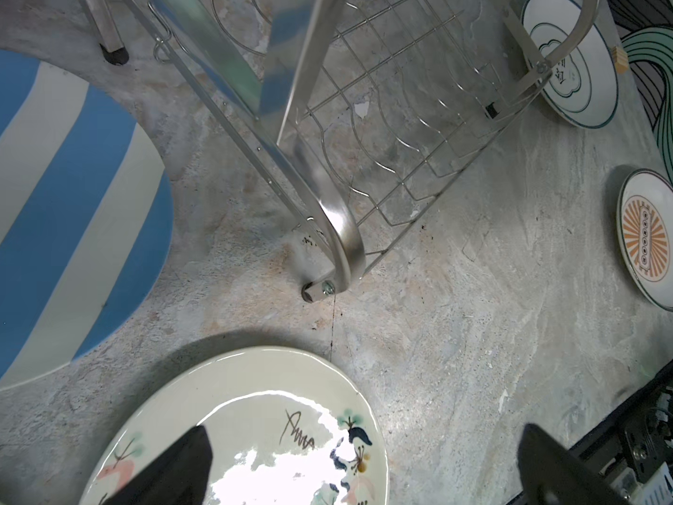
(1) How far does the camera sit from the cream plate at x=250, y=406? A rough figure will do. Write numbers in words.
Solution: Twenty-four centimetres.
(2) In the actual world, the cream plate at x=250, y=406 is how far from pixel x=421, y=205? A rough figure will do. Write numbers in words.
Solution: Twenty-three centimetres.
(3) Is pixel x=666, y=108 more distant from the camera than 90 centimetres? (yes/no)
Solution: No.
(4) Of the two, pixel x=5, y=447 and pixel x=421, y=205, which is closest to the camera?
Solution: Pixel x=5, y=447.
